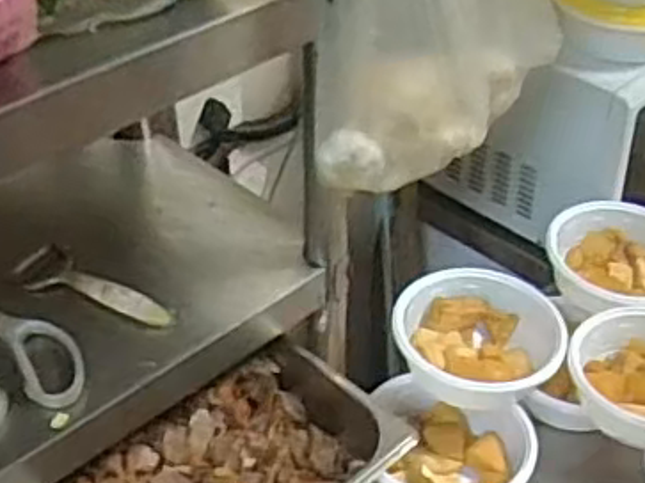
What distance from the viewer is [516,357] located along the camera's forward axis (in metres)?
1.000

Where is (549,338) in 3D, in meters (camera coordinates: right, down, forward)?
(0.235, 0.100, 1.009)

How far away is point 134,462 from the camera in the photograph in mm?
819

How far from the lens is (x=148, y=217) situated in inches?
36.34

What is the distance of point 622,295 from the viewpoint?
1.062 m

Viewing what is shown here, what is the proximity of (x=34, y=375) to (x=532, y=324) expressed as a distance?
0.515m

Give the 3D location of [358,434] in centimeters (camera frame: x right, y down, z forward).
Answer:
(3.3, 17.6, 89.4)

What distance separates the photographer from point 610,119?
3.652 feet

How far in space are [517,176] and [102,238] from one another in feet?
1.883

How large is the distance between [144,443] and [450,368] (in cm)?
31.0

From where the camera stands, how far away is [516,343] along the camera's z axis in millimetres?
1030

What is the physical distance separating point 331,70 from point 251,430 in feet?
1.079

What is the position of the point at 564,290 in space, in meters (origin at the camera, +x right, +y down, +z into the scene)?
(0.270, 0.055, 1.095)

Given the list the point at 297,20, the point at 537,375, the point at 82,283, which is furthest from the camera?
the point at 537,375

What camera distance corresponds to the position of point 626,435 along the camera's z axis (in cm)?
92.8

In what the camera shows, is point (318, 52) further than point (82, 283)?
No

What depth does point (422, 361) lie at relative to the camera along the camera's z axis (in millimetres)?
977

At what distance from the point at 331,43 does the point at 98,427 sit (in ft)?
1.069

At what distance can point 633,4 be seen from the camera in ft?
3.749

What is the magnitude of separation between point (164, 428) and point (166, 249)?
0.155 meters

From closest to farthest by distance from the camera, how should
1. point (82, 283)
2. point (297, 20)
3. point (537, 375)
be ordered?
point (297, 20) → point (82, 283) → point (537, 375)

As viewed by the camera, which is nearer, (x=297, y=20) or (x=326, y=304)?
(x=297, y=20)
